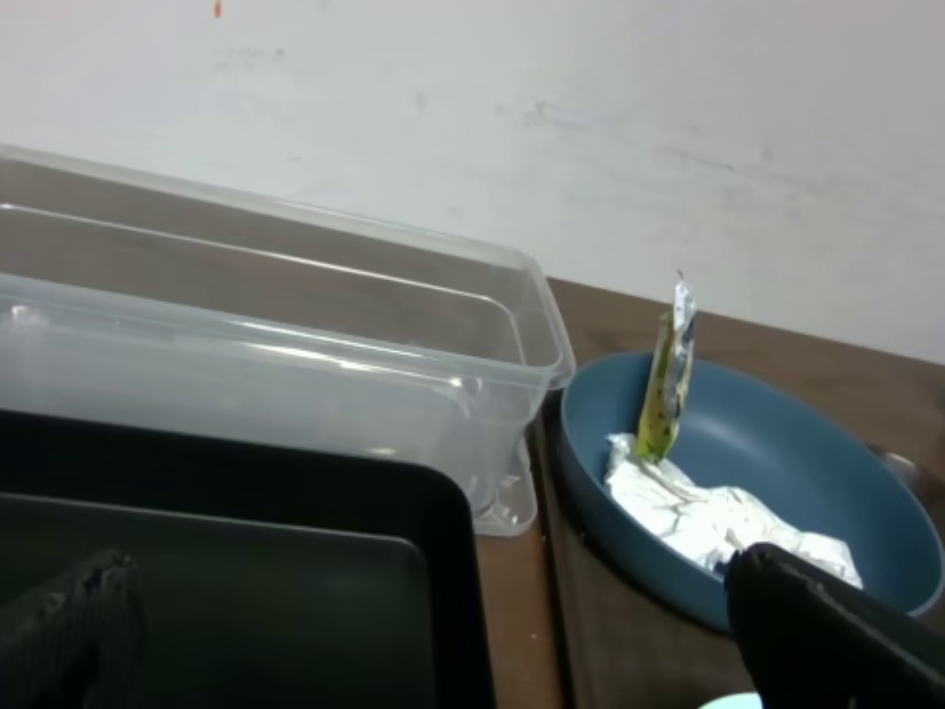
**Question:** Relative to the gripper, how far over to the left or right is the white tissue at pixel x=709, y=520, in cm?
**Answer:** right by 14.1 centimetres

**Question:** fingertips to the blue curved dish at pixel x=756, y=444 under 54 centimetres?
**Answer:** yes

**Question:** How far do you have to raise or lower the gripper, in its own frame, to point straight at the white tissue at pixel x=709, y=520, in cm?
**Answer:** down by 14.5 centimetres

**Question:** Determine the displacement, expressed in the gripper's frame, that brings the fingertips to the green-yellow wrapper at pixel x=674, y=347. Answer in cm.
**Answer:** right by 14.5 centimetres, down by 9.1 centimetres, forward by 27.4 centimetres

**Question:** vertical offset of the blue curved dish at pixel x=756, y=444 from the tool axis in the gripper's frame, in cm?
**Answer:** down by 16.0 centimetres

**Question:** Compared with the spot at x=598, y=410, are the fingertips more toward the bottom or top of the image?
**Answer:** bottom

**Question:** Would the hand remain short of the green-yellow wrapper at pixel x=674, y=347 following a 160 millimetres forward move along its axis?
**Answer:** yes

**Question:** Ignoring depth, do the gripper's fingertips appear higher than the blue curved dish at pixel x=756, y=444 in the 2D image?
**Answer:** no

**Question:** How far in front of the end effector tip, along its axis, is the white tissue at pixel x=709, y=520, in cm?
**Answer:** 18.3 centimetres

